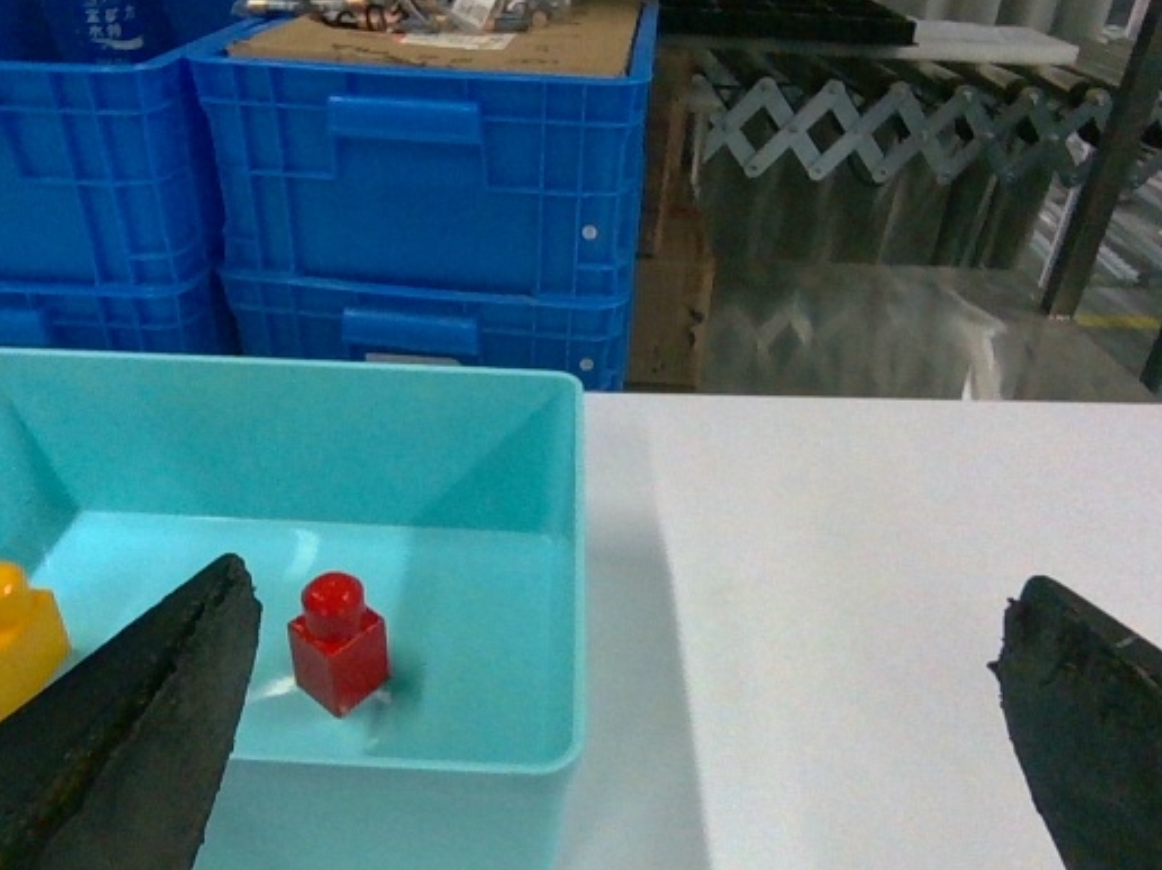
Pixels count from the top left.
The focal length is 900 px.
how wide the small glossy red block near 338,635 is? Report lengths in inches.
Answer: Roughly 1.5 inches.
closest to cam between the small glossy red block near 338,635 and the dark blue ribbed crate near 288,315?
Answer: The small glossy red block.
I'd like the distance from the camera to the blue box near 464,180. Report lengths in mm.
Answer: Roughly 630 millimeters.
